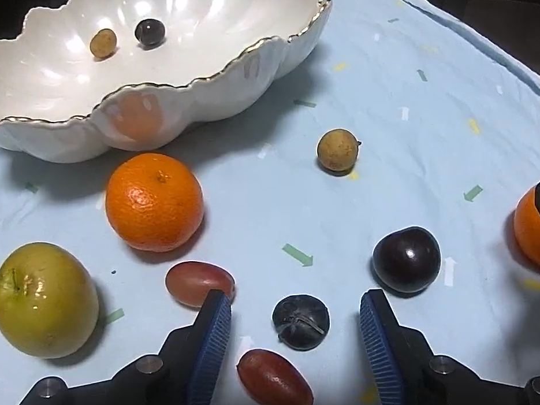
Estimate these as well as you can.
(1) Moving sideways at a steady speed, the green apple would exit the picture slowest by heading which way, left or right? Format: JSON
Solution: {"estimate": "right"}
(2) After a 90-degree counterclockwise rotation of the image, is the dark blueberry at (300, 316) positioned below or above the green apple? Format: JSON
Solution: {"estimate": "above"}
